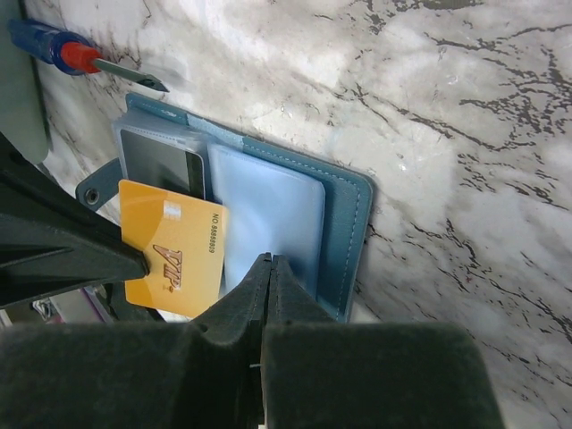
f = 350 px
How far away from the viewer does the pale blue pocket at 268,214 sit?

145 mm

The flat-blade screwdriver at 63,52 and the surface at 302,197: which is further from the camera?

the flat-blade screwdriver at 63,52

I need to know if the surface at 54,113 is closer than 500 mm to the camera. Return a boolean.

true

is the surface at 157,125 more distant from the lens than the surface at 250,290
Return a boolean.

true

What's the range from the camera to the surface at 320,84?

113 mm

